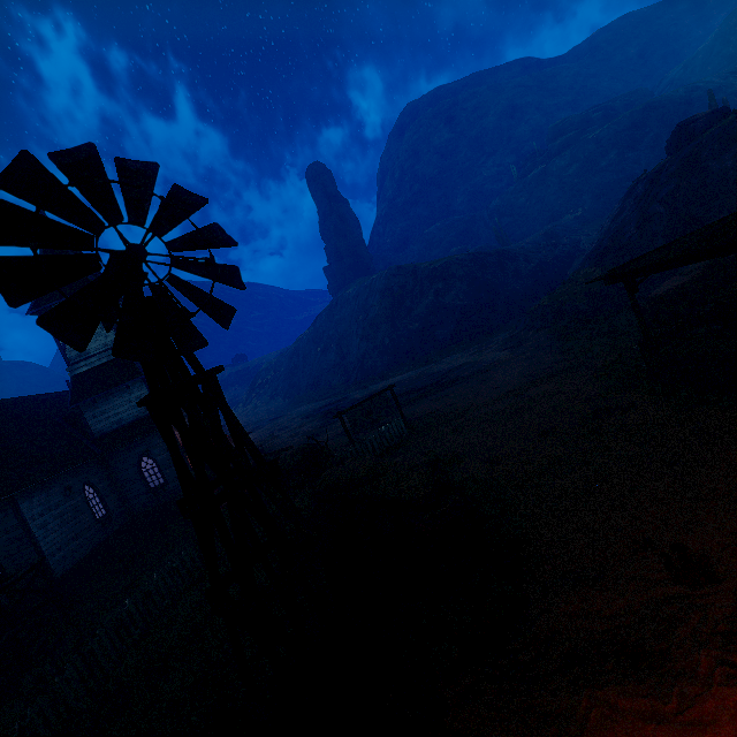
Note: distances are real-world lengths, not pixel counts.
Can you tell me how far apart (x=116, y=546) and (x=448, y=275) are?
39217mm

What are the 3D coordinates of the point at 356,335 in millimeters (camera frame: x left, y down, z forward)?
(1776, -4821, 54125)

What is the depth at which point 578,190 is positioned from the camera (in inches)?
2243

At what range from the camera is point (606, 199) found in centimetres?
5250

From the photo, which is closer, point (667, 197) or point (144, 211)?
point (144, 211)

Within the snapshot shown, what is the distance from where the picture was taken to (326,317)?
6688cm

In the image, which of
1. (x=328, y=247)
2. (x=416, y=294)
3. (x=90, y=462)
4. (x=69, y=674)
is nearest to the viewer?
(x=69, y=674)

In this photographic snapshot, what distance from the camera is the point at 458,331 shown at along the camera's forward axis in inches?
1582

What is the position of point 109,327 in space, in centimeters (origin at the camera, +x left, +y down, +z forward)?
(438, -69, 624)

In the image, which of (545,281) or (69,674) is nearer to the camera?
(69,674)

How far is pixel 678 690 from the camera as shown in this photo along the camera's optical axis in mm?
4031

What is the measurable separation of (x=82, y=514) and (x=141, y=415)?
546 centimetres

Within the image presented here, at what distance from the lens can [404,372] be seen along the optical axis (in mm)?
37656

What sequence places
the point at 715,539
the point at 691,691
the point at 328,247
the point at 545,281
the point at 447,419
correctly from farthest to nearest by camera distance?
the point at 328,247, the point at 545,281, the point at 447,419, the point at 715,539, the point at 691,691

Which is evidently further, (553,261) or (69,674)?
(553,261)

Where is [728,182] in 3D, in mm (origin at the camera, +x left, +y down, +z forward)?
(-20172, -10425, 20656)

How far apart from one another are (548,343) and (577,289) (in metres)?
6.46

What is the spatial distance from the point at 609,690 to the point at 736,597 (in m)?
2.08

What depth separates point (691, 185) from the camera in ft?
74.4

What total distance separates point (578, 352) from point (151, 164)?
1875 cm

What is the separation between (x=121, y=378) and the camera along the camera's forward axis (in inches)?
809

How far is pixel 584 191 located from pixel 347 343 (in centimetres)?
4291

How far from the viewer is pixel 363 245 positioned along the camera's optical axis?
78.2 m
